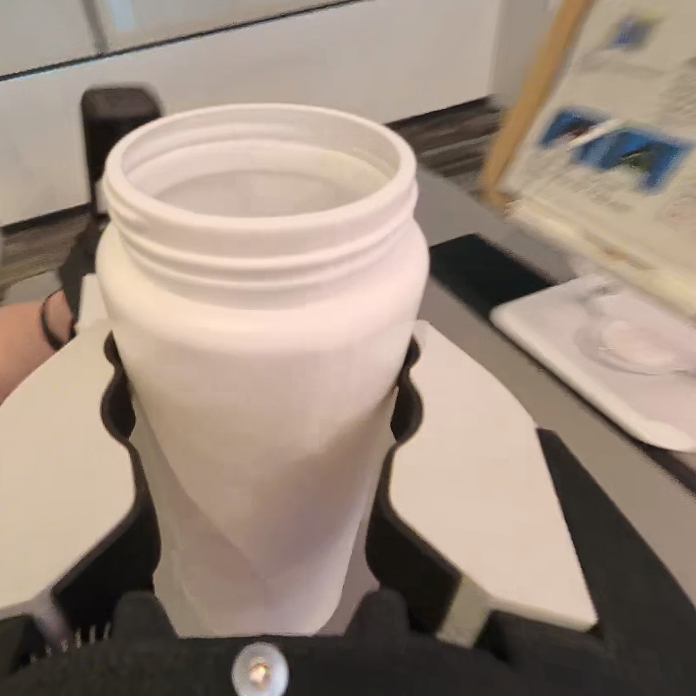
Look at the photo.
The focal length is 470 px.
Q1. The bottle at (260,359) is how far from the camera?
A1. approx. 0.081 metres

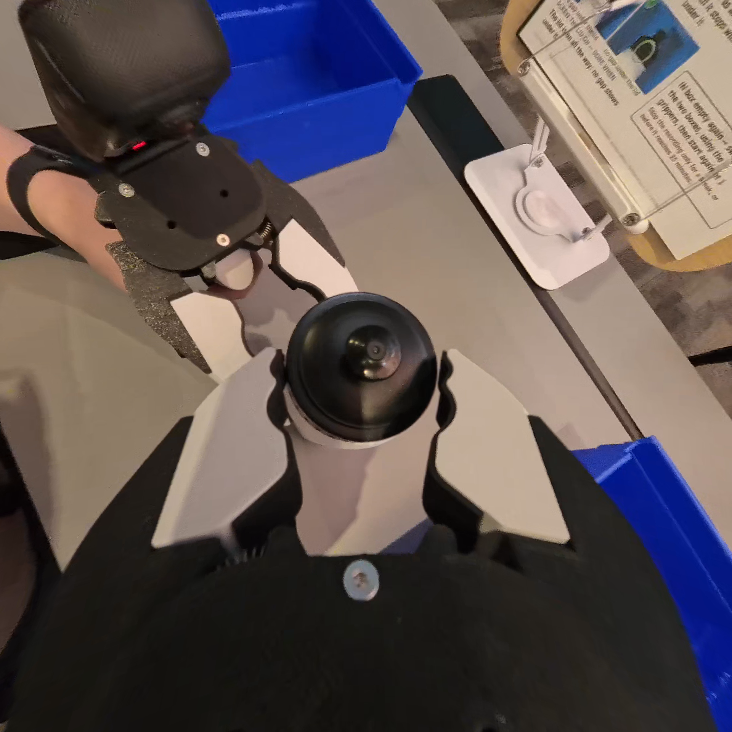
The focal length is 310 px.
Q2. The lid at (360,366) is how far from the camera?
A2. approx. 0.113 metres

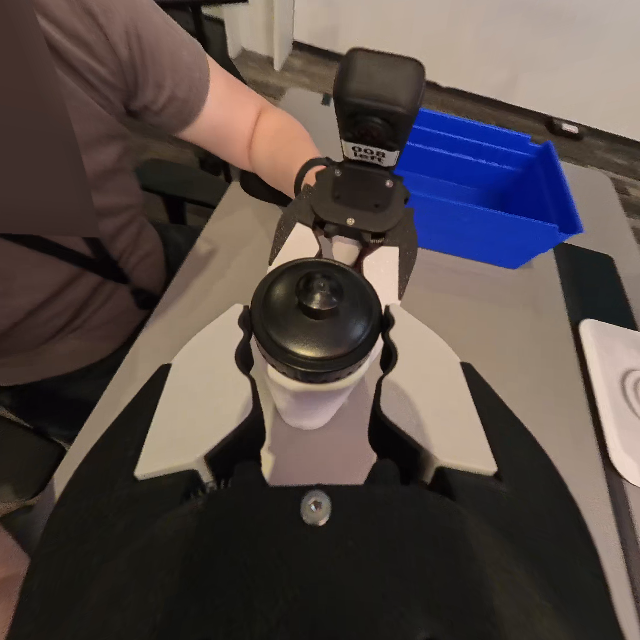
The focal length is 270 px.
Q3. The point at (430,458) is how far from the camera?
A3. approx. 0.062 metres

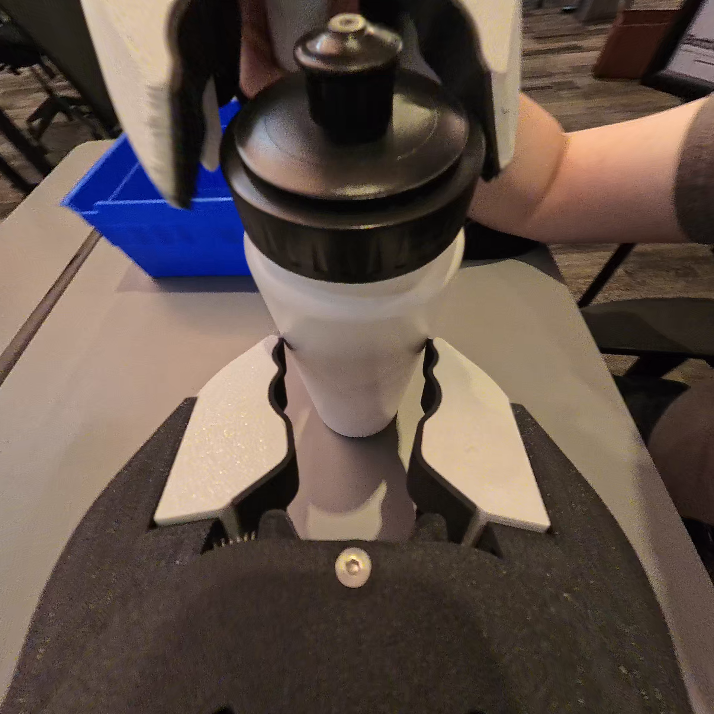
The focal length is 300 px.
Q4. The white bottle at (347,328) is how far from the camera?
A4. approx. 0.089 metres

